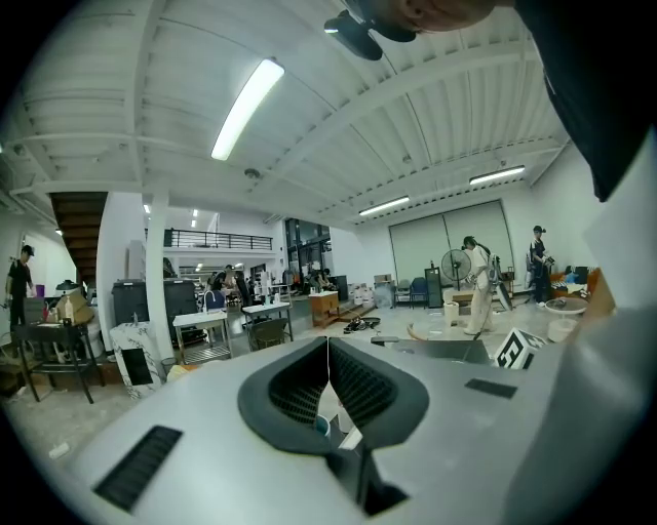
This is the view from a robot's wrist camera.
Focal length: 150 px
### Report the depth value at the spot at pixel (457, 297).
Approximately 272cm.

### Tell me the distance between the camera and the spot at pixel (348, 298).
Approximately 499cm.

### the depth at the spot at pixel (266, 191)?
Approximately 242cm.

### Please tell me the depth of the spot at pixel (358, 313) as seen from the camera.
Approximately 376cm.

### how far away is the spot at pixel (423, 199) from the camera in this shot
Approximately 366cm.

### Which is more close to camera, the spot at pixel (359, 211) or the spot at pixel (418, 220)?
The spot at pixel (359, 211).

